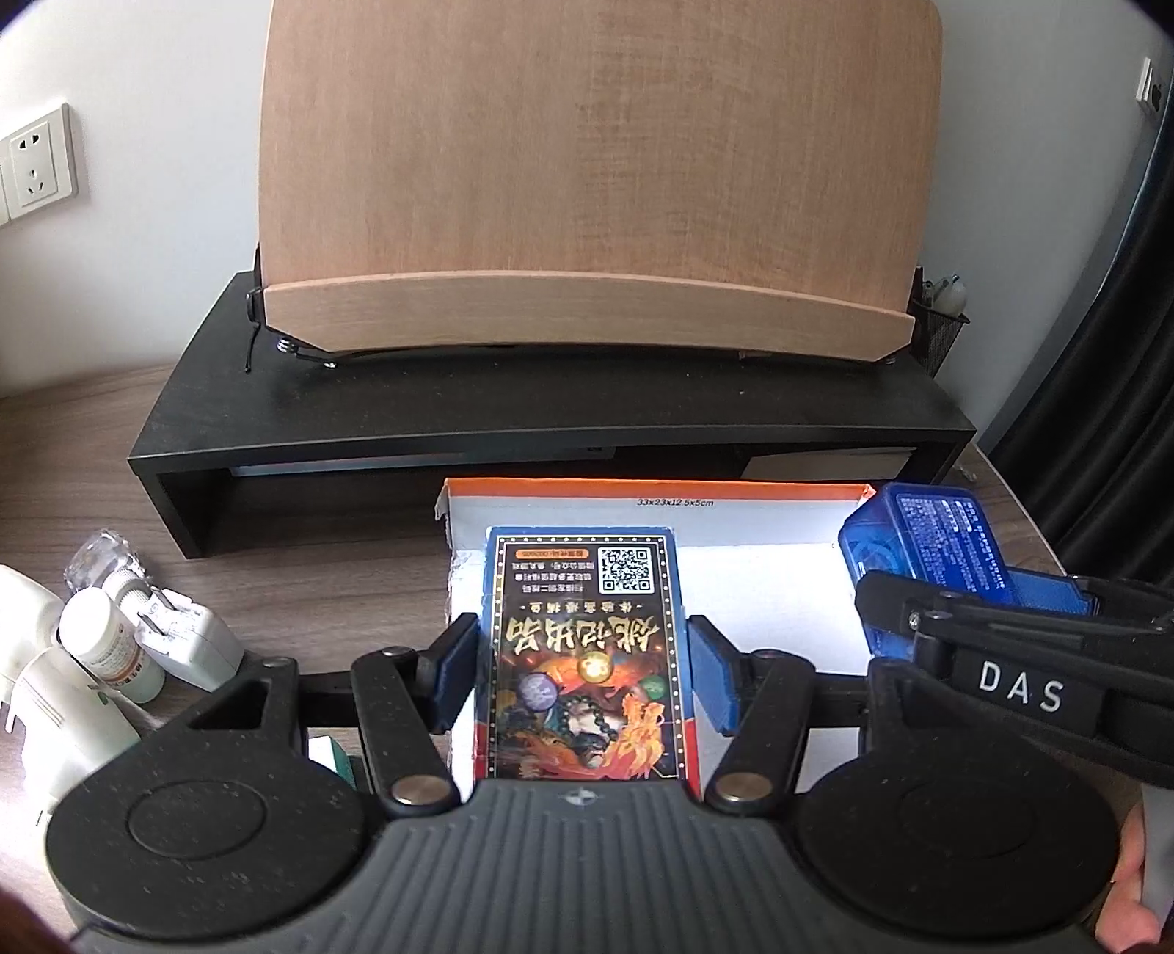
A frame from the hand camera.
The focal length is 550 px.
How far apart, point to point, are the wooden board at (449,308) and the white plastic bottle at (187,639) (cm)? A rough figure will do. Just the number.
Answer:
19
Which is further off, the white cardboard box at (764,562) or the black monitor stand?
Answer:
white cardboard box
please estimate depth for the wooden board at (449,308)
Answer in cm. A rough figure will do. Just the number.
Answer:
24
